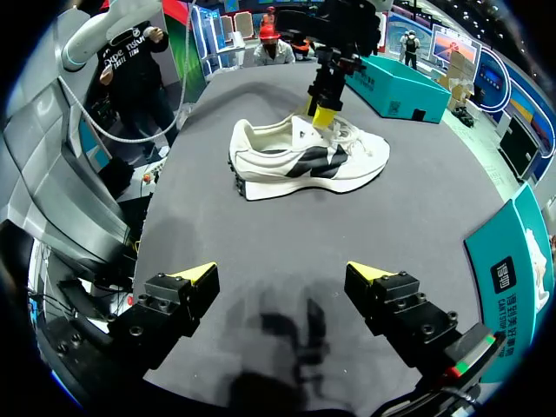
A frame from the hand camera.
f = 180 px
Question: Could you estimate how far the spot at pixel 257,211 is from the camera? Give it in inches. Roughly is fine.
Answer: 11

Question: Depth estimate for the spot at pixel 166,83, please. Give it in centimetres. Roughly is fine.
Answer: 276

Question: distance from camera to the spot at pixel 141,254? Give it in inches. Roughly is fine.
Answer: 10

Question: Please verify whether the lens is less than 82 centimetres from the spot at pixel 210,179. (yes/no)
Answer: Yes

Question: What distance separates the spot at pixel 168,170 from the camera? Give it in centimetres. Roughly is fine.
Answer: 37

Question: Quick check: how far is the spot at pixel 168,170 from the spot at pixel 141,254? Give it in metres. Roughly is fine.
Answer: 0.20

